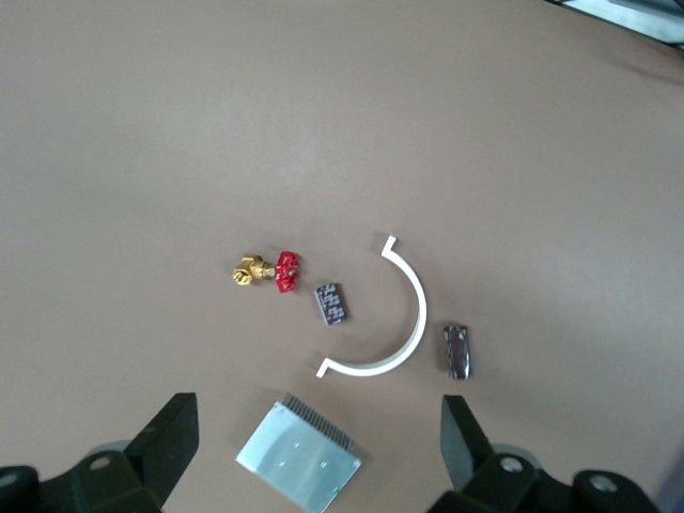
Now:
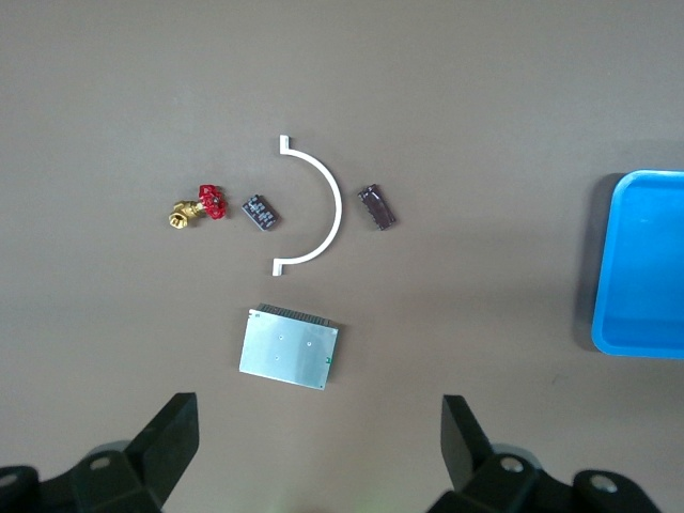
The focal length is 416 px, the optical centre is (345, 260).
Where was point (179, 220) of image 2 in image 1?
[242, 276]
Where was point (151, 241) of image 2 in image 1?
[202, 279]
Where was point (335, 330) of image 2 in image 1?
[357, 462]
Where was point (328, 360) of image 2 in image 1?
[337, 490]
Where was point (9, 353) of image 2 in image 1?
[3, 327]
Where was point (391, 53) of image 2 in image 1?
[542, 198]
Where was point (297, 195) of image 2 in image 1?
[378, 299]
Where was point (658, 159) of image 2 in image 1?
out of view
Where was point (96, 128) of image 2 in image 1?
[198, 142]
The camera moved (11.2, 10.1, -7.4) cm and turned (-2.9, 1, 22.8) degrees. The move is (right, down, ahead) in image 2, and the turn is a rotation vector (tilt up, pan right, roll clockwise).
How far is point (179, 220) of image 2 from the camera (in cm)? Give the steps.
Same point in image 1: (242, 276)
Lens distortion: small
Corrected for the turn = (242, 276) rotated by (2.9, -1, -22.8) degrees = (245, 296)
Parallax in y = 296 - 220 = 76 px
Pixels from centre = 296 - 260 = 36 px
Depth = (focal length * move down - pixels from centre * move ahead) / parallax = (416 * 10.1 - 36 * (-7.4)) / 76 = (4201.6 - (-266.4)) / 76 = 4468 / 76 = 58.8 cm
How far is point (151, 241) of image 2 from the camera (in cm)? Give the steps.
Same point in image 1: (202, 279)
Lens distortion: small
Corrected for the turn = (202, 279) rotated by (2.9, -1, -22.8) degrees = (209, 314)
Parallax in y = 314 - 241 = 73 px
Pixels from centre = 314 - 260 = 54 px
Depth = (focal length * move down - pixels from centre * move ahead) / parallax = (416 * 10.1 - 54 * (-7.4)) / 73 = (4201.6 - (-399.6)) / 73 = 4601.2 / 73 = 63.0 cm
